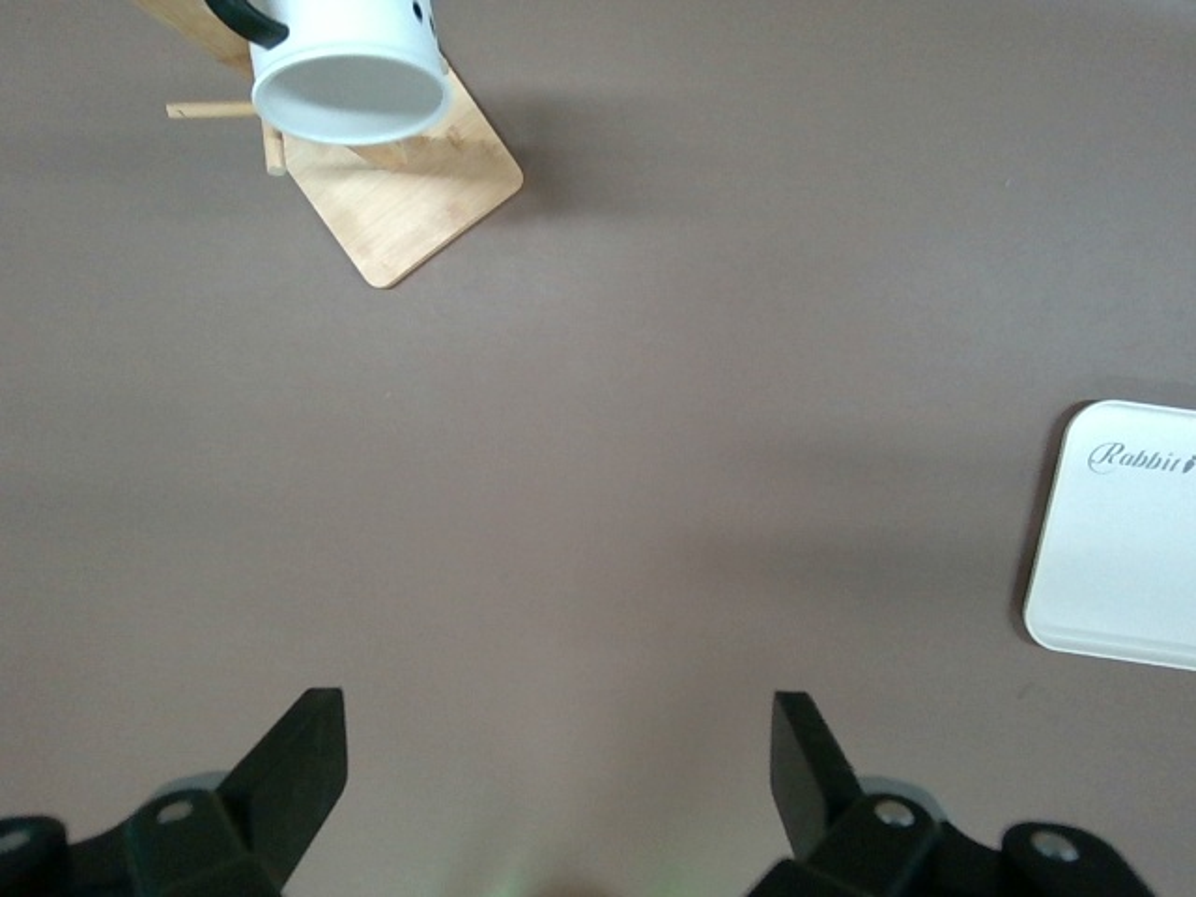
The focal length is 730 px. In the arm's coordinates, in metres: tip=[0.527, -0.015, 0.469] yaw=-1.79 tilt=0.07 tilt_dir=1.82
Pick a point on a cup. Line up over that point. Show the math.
Cup: at (346, 70)
Going straight down, the gripper lands at: (625, 463)
Offset right in the image ≈ -0.112 m
Offset up in the image ≈ 0.217 m
Image right, in the arm's axes = (cos(yaw), sin(yaw)) = (cos(-1.79), sin(-1.79)) = (-0.217, -0.976)
Image up, in the arm's axes = (-sin(yaw), cos(yaw)) = (0.976, -0.217)
Move = offset right · image right + offset up · image up = -0.112 · (-0.217, -0.976) + 0.217 · (0.976, -0.217) = (0.236, 0.062) m
Target = tip + move = (0.527, -0.015) + (0.236, 0.062) = (0.763, 0.047) m
Distance to move = √(0.236² + 0.062²) = 0.244 m
Already lined up (within 0.02 m)? 0.244 ≥ 0.02, so no
